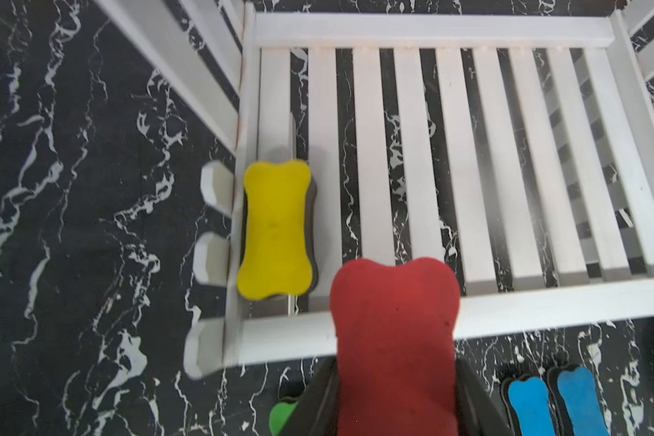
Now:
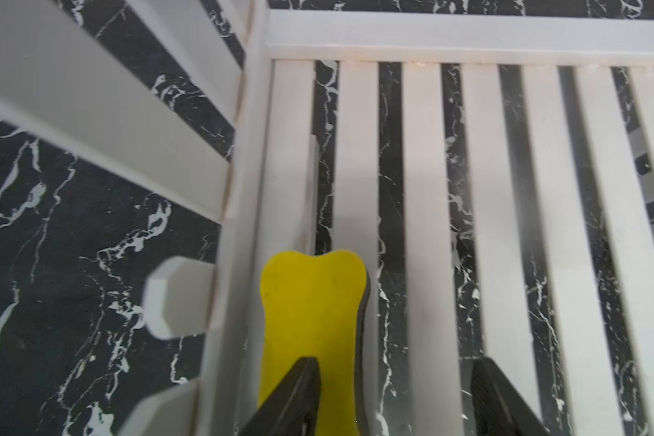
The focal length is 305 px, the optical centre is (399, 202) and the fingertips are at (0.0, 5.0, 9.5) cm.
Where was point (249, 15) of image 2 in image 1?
[243, 17]
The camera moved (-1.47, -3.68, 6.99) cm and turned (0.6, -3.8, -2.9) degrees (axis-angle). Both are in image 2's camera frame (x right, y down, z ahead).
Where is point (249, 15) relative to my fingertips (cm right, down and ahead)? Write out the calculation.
Same point in image 1: (243, 17)
Lens distortion: small
With the camera's turn undone = (243, 17) rotated by (-0.6, 3.8, 2.9) degrees = (278, 20)
Shift in x = 278 - 249 = 29 px
Pixels from centre = 278 - 399 = -121 px
Depth = (focal length * move right - pixels from centre * move ahead) / shift = (305 * (-1.47) - (-121) * 6.99) / 29 = (-448.35 - (-845.79)) / 29 = 397.44 / 29 = 13.7 cm
Right of the camera ~ -6.7 cm
Down from the camera ~ -7.9 cm
Offset = (right, down, depth) - fingertips = (-6.7, -7.9, 13.7) - (0.0, 5.0, 9.5) = (-6.7, -12.9, 4.2) cm
Between the fingers? no
